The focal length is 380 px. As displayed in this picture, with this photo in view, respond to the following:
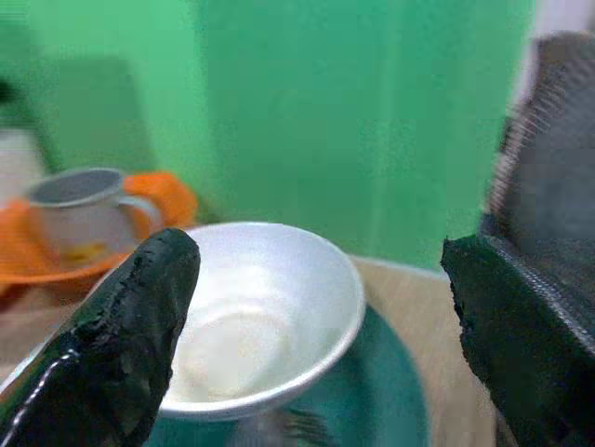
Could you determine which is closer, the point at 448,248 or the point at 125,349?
the point at 125,349

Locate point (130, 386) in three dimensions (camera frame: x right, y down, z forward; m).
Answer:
(-0.029, 0.029, 0.065)

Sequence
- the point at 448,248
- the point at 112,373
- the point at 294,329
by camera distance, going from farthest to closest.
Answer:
the point at 294,329, the point at 448,248, the point at 112,373

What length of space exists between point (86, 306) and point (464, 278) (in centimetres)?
8.0

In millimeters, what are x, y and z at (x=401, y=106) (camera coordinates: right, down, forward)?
(82, -90, 297)

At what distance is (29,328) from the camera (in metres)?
0.305

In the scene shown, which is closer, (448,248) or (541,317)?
(541,317)

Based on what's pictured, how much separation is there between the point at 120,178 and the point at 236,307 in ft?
0.597

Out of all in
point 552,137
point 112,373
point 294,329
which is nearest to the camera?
point 112,373

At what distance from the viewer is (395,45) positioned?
0.279 m

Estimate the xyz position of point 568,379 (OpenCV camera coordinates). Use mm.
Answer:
(45, 26, 62)

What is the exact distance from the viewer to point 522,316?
7.0 centimetres

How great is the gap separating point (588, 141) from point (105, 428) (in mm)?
606

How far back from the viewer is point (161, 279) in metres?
0.077

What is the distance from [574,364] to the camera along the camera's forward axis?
0.061 metres

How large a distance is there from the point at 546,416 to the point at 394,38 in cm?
27.1

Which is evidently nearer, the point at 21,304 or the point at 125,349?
the point at 125,349

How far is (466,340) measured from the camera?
0.089m

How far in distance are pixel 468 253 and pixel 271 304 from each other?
193 millimetres

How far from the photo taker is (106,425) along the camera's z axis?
63mm

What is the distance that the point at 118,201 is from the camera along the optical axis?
0.331 metres

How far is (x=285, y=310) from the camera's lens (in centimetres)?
25.7
